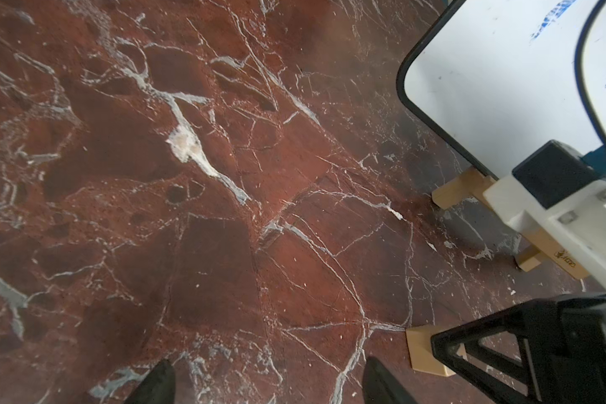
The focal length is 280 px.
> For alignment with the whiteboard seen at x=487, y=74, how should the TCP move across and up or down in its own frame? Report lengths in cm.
right: 16.6 centimetres, then up: 7.8 centimetres
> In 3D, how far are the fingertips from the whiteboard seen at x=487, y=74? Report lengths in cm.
about 25.0 centimetres
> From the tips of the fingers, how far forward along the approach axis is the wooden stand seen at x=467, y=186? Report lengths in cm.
about 18.0 centimetres
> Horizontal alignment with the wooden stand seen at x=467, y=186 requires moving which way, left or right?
right
